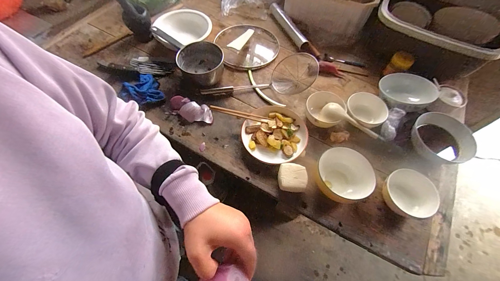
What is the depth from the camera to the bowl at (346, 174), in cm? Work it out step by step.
Edges: (316, 181), (376, 181)
True span across the line of sight: about 17.0 cm
Apparent span = 376 - 316 = 60 px
Focal length: about 220 px
Distance = focal length * true span / apparent span = 220 * 17.0 / 60 = 62.3 cm
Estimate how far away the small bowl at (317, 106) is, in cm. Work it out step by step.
Edges: (306, 109), (346, 109)
True span across the line of sight: about 13.7 cm
Apparent span = 346 - 306 = 40 px
Distance = focal length * true span / apparent span = 220 * 13.7 / 40 = 75.3 cm
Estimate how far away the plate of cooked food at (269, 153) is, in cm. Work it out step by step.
Edges: (240, 135), (308, 135)
True span across the line of sight: about 22.0 cm
Apparent span = 308 - 240 = 68 px
Distance = focal length * true span / apparent span = 220 * 22.0 / 68 = 71.2 cm
